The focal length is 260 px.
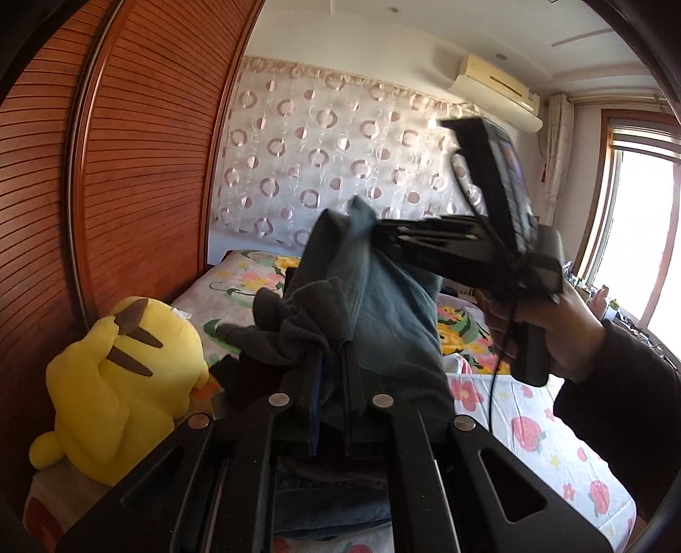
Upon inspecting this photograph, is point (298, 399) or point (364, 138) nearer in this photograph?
point (298, 399)

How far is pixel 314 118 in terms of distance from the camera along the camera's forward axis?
67.20 inches

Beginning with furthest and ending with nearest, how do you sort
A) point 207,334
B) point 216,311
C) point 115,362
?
point 216,311
point 207,334
point 115,362

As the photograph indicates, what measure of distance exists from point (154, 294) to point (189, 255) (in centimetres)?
28.7

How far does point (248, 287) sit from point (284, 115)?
1.473m

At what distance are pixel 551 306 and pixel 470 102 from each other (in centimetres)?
239.6

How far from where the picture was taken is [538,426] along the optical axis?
0.286 m

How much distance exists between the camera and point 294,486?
0.137m

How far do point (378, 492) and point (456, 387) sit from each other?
26.3 centimetres

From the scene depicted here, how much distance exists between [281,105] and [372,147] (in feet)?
2.601

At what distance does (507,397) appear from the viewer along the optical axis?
348 mm

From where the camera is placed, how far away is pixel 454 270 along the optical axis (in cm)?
18.8

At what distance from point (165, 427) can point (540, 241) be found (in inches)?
21.51

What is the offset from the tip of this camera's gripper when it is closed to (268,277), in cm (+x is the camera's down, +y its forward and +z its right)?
(-8.7, 104.6, -29.7)

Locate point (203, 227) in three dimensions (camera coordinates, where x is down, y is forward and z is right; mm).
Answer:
(-280, 1082, -599)

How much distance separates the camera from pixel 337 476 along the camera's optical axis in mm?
142

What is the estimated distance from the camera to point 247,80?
5.046 ft

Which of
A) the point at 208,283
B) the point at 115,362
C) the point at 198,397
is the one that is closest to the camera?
the point at 115,362

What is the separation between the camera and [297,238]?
2104 mm

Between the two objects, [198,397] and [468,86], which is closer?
[198,397]

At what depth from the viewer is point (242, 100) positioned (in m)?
1.610

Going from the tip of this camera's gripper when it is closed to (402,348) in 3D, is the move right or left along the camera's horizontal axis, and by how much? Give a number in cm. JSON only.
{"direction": "right", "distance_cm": 4.1}

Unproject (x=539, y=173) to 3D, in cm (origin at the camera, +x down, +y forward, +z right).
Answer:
(-112.1, 181.0, 200.7)

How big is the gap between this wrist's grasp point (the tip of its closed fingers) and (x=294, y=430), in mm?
65

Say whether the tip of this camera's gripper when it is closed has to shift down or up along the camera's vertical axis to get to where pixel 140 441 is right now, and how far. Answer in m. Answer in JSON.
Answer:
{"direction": "down", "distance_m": 0.201}

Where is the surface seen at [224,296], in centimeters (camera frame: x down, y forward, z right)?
(2.9, 93.8, -41.6)
